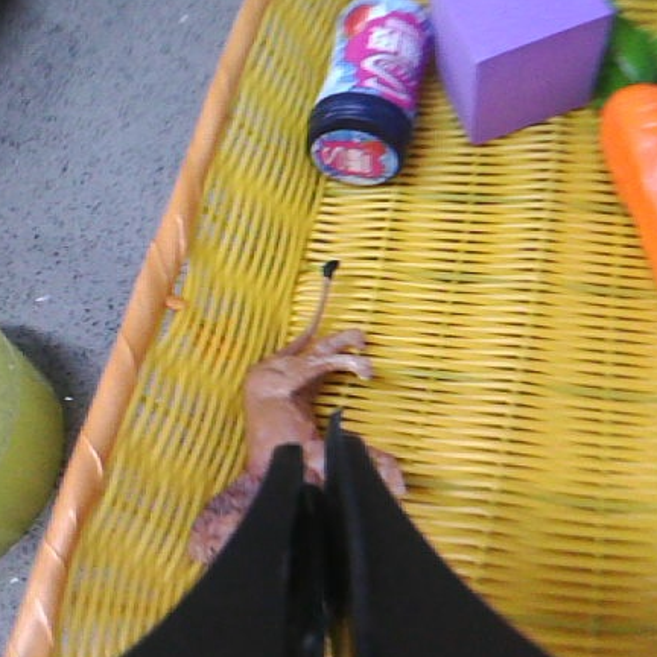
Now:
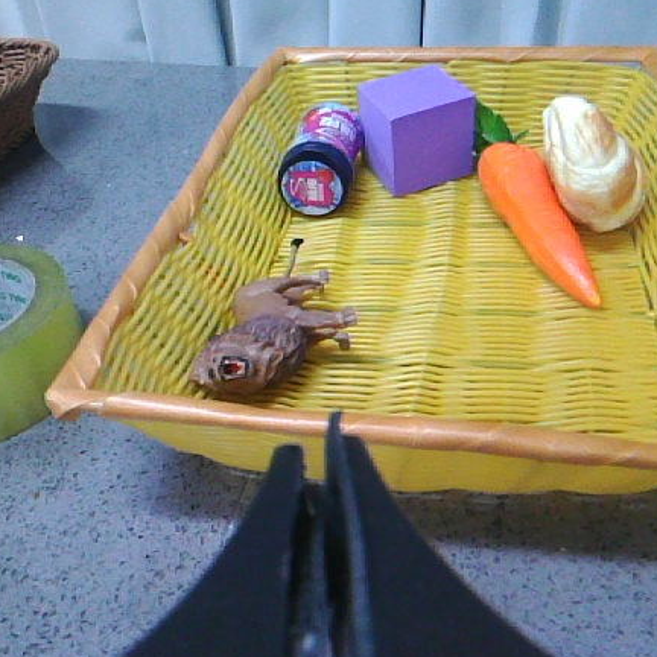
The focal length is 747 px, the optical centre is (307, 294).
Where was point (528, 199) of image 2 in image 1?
out of view
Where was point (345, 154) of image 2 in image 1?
[404, 105]
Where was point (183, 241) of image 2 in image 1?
[171, 309]
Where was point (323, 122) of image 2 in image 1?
[374, 40]
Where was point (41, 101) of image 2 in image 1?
out of view
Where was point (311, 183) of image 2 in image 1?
[352, 154]
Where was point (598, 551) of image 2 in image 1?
out of view
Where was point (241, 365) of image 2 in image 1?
hidden
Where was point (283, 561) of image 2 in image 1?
on the gripper
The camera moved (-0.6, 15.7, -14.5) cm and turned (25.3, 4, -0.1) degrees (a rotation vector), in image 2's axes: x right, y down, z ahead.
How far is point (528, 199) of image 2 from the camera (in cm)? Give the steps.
Match in image 1: out of view, so can't triangulate
Depth ~ 44.0 cm
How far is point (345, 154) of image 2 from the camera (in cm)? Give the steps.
Match in image 1: (404, 105)
Lens distortion: small
Corrected for the turn = (404, 105) rotated by (-25.3, -4, 0.1) degrees = (350, 441)
Parallax in y = 441 - 154 = 287 px
Pixels from centre = 441 - 294 = 147 px
Depth = (focal length * move down - pixels from centre * move ahead) / parallax = (747 * 15.7 - 147 * (-14.5)) / 287 = (11727.9 - (-2131.5)) / 287 = 13859.4 / 287 = 48.3 cm
